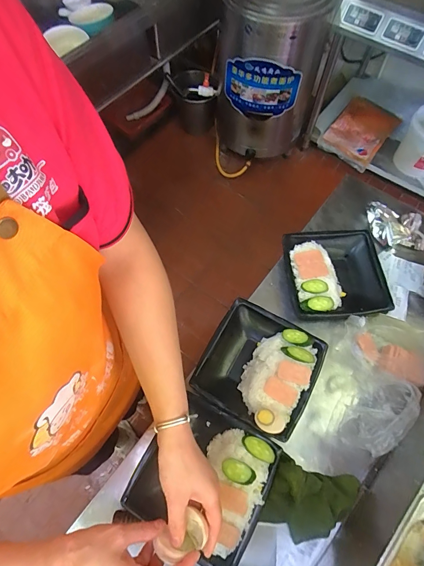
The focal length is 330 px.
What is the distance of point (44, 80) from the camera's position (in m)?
0.22

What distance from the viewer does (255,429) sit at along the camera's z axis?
0.59 m

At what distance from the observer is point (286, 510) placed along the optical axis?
557 millimetres

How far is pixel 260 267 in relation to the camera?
159.6 centimetres

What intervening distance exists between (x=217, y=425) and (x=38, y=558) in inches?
13.07

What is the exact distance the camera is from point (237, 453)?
0.57 meters

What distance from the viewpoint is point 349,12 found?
1.24m

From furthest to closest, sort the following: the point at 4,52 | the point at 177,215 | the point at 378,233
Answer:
the point at 177,215, the point at 378,233, the point at 4,52

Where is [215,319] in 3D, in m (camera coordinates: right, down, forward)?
(0.014, 0.161, 1.462)

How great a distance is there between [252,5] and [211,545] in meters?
1.49

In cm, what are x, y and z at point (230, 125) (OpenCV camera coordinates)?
(9.4, -79.4, 168.1)

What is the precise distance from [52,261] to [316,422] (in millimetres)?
599

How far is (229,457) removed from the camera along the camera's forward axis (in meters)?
0.57

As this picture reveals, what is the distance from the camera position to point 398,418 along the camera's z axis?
567mm

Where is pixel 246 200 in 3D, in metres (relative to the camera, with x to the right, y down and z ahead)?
(0.188, -0.446, 1.810)

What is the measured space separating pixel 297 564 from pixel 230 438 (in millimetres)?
220

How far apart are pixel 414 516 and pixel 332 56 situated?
1.66 metres

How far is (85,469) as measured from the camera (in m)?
1.02

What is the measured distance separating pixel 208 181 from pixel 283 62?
734 mm

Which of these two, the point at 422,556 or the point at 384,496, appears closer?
the point at 422,556

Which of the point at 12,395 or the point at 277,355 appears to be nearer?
the point at 12,395

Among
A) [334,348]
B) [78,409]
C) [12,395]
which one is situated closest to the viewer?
[12,395]

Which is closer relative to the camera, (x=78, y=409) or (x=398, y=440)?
(x=78, y=409)
